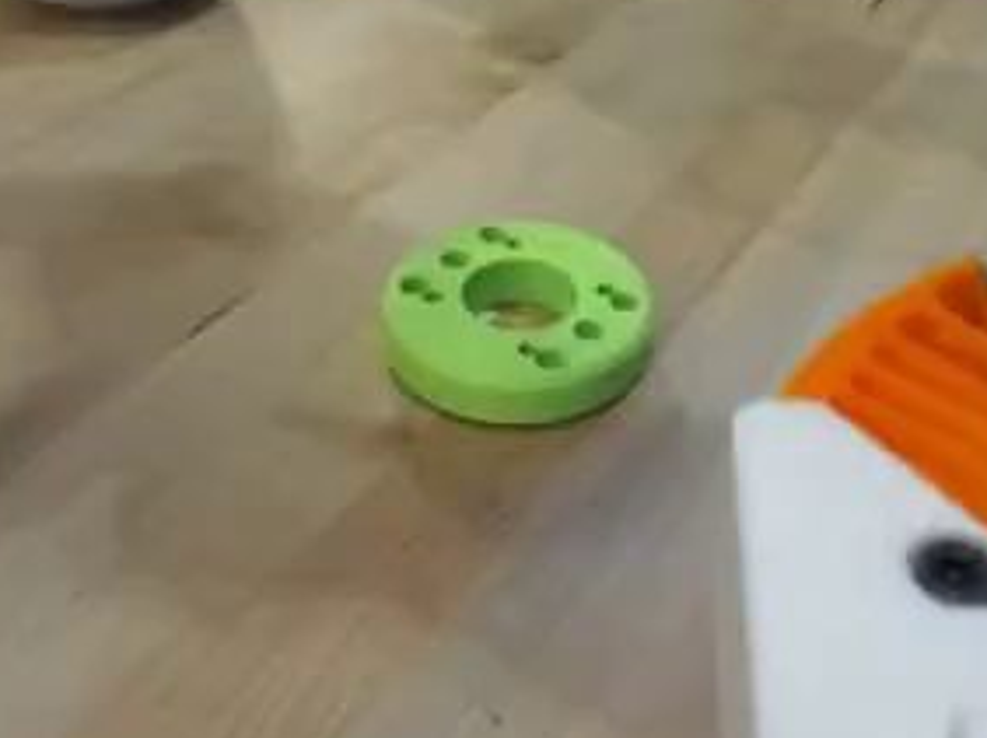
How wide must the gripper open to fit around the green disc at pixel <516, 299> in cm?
8

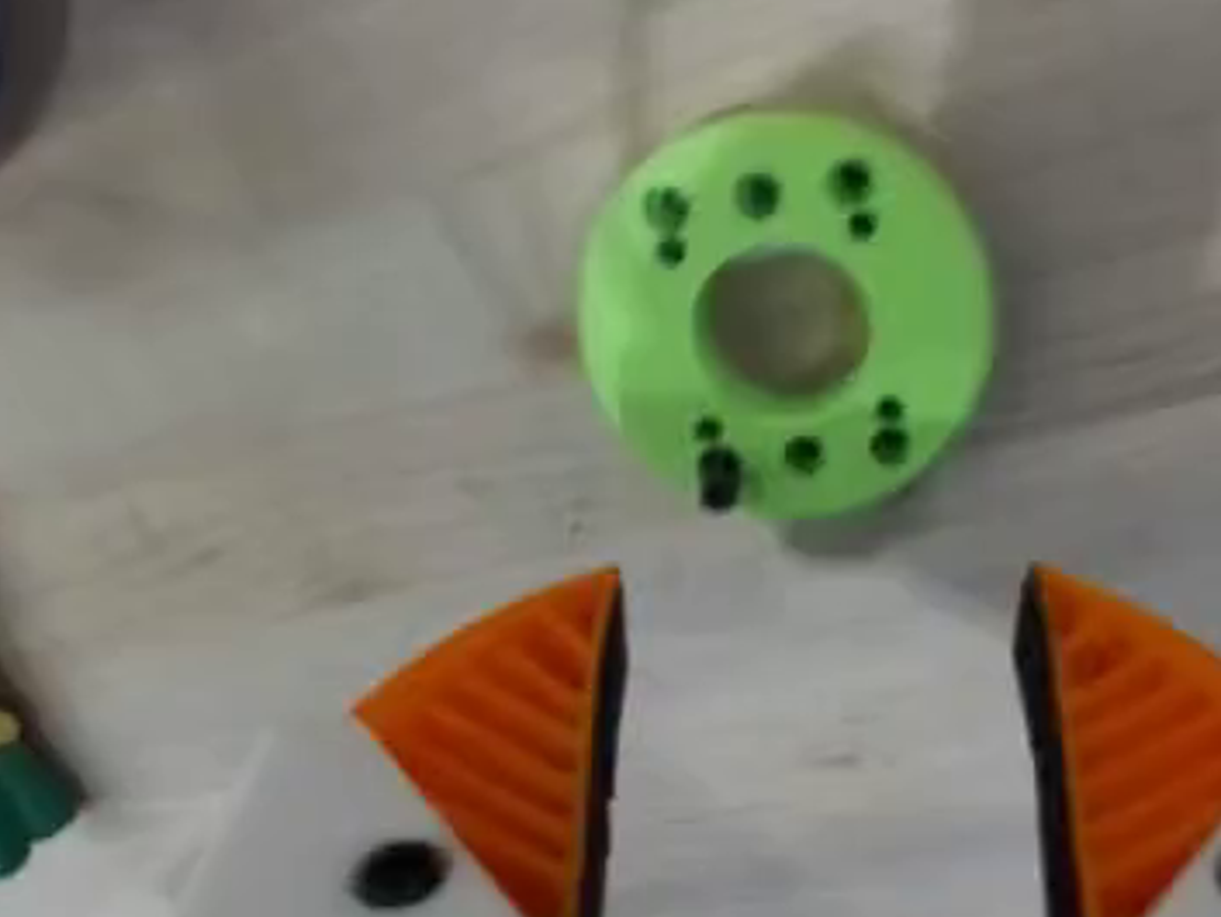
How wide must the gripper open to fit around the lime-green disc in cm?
9

